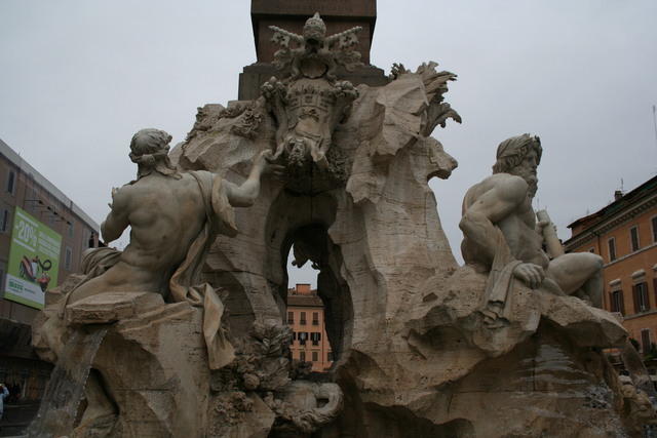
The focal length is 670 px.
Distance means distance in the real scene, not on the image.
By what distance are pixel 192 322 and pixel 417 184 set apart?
3253 millimetres

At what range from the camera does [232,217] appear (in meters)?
6.59

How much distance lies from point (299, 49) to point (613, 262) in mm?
27324

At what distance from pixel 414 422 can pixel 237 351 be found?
191 cm

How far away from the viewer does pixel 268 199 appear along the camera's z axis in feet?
26.8

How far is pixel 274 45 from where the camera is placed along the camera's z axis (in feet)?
30.9

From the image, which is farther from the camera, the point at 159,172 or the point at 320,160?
the point at 320,160

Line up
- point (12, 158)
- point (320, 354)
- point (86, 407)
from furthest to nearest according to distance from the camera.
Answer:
point (320, 354), point (12, 158), point (86, 407)

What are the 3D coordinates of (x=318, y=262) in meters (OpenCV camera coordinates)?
(-0.15, 0.65, 10.05)

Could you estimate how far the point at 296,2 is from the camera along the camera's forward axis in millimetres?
9586

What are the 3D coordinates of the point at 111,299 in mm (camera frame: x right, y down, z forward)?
(-1891, 698, 5852)

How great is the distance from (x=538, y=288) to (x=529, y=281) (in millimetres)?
204

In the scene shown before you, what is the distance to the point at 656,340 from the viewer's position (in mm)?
27922

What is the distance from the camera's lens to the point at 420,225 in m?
7.77

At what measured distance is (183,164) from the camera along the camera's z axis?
798cm

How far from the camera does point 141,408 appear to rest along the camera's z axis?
5.78 metres

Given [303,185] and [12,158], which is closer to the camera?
[303,185]

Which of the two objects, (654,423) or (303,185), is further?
(303,185)

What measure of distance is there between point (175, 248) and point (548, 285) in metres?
3.59

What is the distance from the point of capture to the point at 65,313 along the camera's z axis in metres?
6.15

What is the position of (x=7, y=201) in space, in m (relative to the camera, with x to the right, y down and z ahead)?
(-13.01, -0.71, 27.23)

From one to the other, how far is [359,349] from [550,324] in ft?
6.29

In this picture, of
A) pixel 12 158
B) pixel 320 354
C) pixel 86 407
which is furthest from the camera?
pixel 320 354
